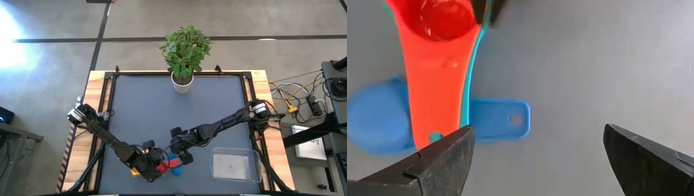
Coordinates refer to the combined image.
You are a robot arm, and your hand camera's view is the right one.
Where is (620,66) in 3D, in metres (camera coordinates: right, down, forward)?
(0.088, -0.028, 0.188)

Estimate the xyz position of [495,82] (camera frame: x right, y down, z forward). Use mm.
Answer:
(-20, -12, 173)

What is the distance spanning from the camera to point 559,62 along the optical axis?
0.183m

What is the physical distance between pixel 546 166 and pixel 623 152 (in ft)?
0.263

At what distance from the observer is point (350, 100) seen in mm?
143

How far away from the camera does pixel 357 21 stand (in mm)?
175

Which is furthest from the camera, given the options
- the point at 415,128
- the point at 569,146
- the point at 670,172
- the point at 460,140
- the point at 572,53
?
the point at 572,53

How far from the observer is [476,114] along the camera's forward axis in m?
0.162

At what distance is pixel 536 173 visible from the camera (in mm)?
159

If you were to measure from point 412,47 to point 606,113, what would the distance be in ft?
0.493

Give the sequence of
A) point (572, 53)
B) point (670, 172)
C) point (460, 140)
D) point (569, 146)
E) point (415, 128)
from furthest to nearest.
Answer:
point (572, 53)
point (569, 146)
point (415, 128)
point (460, 140)
point (670, 172)

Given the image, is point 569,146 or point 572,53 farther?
point 572,53

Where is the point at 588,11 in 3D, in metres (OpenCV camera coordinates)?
(0.063, -0.081, 0.200)

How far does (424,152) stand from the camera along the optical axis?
0.076 meters

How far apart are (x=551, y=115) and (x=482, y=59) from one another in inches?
2.85

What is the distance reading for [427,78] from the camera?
135 mm

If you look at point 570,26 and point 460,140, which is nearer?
point 460,140

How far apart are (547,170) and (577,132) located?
0.038m

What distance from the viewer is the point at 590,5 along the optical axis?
7.94 inches

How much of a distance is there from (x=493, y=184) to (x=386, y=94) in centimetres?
9.6

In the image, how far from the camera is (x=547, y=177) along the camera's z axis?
0.159 metres

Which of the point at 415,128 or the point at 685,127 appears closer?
the point at 415,128

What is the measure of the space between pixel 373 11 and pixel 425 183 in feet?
0.581
